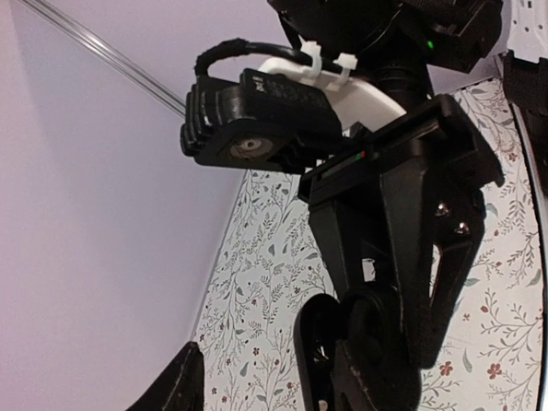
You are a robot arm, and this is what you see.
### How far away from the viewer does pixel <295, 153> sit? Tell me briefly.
11.4 cm.

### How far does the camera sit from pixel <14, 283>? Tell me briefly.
About 47.3 cm from the camera.

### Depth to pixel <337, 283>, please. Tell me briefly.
Looks like 13.6 cm.

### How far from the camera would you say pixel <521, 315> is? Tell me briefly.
Maybe 27.7 cm.

